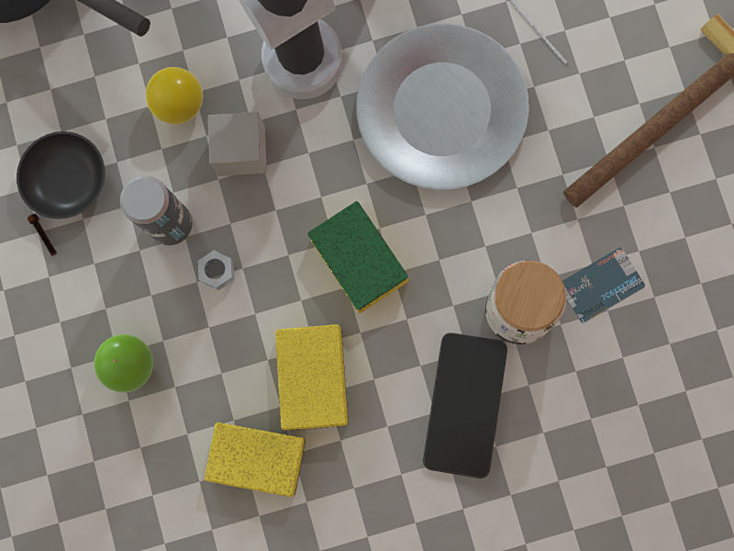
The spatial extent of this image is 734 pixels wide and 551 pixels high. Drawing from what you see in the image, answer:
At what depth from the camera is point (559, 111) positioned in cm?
132.9

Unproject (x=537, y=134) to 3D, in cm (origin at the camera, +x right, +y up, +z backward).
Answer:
(20.1, 16.6, -132.6)

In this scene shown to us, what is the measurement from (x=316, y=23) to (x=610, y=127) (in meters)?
0.372

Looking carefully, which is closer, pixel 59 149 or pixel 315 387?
pixel 315 387

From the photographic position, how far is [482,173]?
1.306 metres

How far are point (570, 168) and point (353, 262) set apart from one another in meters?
0.280

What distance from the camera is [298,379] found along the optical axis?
4.146 ft

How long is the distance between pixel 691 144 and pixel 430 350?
0.390 metres

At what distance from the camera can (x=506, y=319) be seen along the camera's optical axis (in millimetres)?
1165

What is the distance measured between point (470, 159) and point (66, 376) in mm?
535

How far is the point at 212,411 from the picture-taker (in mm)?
1294

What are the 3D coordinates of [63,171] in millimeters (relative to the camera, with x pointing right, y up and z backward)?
(-363, 125, -1343)

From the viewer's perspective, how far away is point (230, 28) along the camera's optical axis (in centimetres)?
136.5

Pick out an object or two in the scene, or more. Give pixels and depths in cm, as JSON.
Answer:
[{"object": "bowl", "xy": [61, 174], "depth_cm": 134.3}, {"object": "ball", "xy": [173, 95], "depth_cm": 128.8}]

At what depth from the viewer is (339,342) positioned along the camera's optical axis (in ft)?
4.164

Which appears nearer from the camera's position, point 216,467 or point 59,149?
point 216,467

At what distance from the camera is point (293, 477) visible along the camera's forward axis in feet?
4.110
